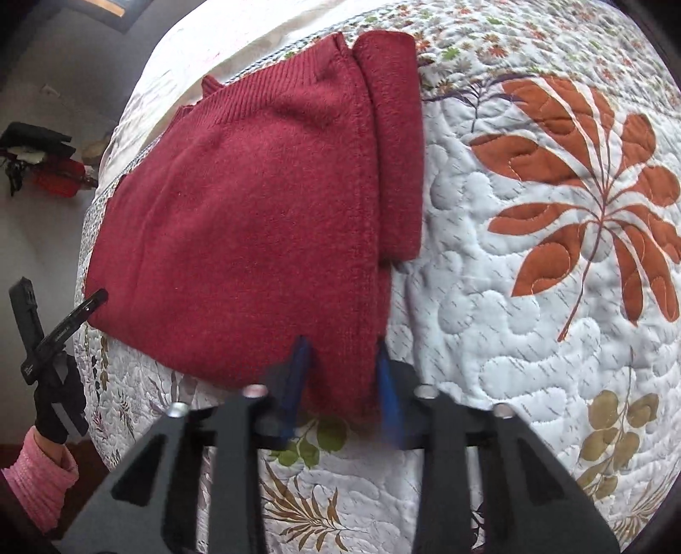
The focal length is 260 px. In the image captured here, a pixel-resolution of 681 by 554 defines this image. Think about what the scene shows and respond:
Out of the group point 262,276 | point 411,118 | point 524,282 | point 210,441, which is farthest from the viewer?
point 262,276

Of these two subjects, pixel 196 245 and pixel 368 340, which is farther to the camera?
pixel 196 245

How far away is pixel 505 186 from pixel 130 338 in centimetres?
34.2

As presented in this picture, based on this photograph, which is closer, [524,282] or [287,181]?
[524,282]

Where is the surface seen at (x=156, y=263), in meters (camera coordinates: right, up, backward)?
(-0.165, 0.015, -0.190)

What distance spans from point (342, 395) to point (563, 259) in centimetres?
12.4

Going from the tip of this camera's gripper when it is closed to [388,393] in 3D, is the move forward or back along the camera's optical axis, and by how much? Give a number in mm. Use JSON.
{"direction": "back", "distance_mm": 47}

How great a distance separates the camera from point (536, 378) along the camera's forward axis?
87 millimetres

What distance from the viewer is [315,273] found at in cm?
13.1

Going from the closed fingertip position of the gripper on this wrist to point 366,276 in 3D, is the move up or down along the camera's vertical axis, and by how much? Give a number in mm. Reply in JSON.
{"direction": "up", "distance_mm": 38}

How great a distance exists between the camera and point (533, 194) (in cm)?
9.7

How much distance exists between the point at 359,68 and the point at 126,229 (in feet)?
1.062

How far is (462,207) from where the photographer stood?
4.81 inches

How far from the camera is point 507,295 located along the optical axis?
0.102 meters

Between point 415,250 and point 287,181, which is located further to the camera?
point 287,181

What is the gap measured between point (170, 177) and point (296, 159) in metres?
0.151

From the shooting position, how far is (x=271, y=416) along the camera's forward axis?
72mm

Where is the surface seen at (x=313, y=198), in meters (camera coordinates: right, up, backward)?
(-0.015, 0.045, -0.138)

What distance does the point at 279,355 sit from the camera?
133 millimetres

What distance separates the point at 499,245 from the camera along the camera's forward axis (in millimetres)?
107

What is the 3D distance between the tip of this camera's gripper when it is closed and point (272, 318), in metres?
0.043

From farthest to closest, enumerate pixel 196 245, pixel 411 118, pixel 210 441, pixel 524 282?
pixel 196 245 → pixel 411 118 → pixel 524 282 → pixel 210 441

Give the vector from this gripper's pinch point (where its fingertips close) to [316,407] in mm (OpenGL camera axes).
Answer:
(-15, -32, -1)

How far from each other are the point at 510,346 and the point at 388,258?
73 mm

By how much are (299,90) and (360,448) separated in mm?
245

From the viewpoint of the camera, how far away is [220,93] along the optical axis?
20.7 centimetres

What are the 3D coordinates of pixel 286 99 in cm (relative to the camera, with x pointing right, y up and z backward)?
(-4.2, 13.7, -16.1)
